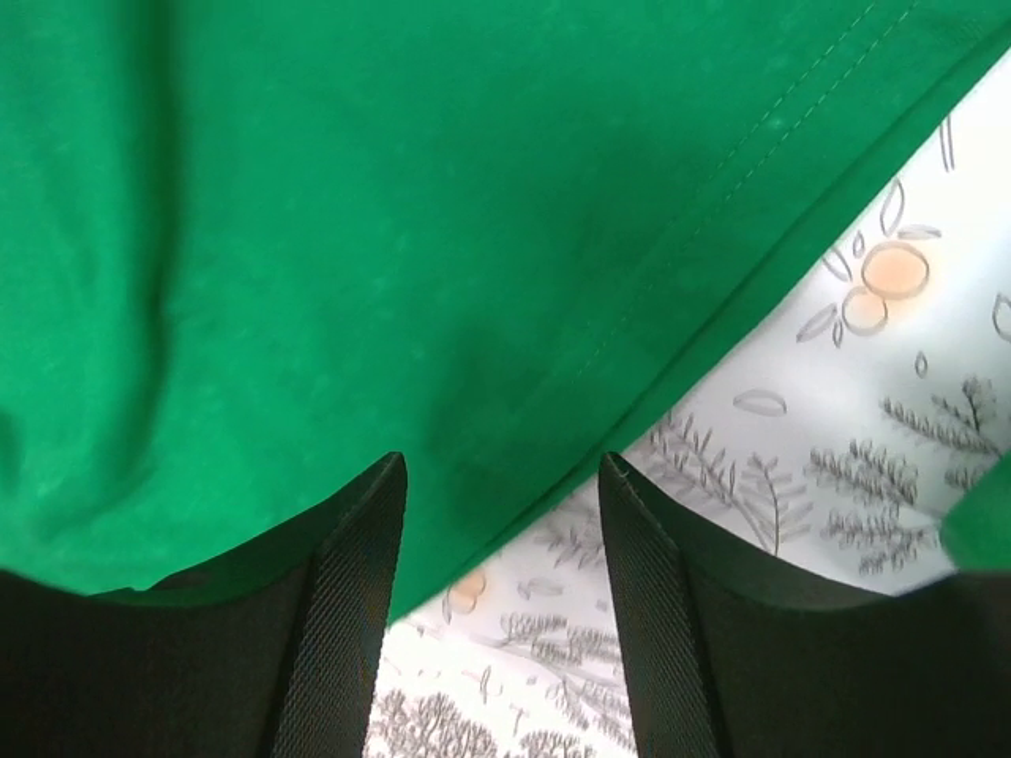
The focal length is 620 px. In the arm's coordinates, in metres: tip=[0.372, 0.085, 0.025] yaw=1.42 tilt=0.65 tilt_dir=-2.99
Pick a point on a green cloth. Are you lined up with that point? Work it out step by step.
Green cloth: pixel (318, 236)
Going straight down, the gripper lands at: (510, 450)
Error right in the picture ≈ -0.047 m
Error up in the picture ≈ 0.054 m
Picture right, in the arm's axes = (cos(yaw), sin(yaw)) = (cos(1.42), sin(1.42)) = (0.150, 0.989)
Picture up, in the arm's axes = (-sin(yaw), cos(yaw)) = (-0.989, 0.150)
Move = error right × picture right + error up × picture up = -0.047 × (0.150, 0.989) + 0.054 × (-0.989, 0.150) = (-0.060, -0.038) m
New position = tip + move = (0.372, 0.085) + (-0.060, -0.038) = (0.312, 0.047) m
Length of the move = √((-0.060)² + (-0.038)²) = 0.071 m
Lined up (within 0.02 m)? 0.071 ≥ 0.02, so no
